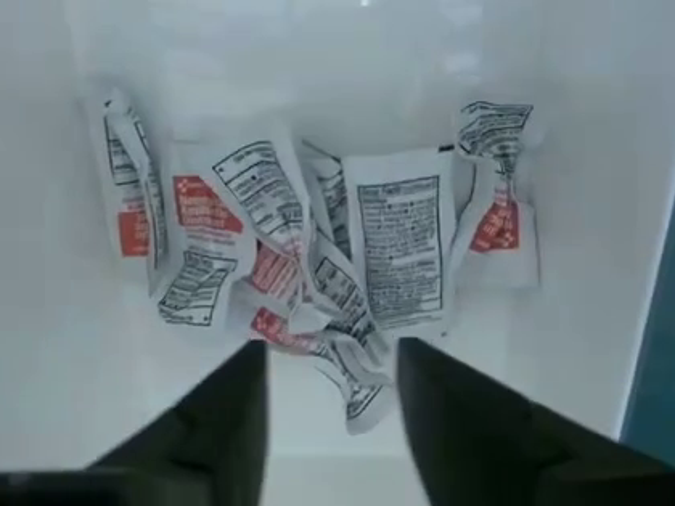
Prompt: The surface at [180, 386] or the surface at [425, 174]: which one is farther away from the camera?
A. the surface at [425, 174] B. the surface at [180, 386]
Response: B

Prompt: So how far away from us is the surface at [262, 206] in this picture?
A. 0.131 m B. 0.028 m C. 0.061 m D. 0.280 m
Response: A

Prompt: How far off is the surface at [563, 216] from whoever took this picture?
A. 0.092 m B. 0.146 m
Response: B

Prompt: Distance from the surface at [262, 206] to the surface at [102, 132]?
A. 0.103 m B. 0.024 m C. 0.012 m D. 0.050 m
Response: D

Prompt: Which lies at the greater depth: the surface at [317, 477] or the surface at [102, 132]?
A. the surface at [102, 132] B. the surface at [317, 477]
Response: B

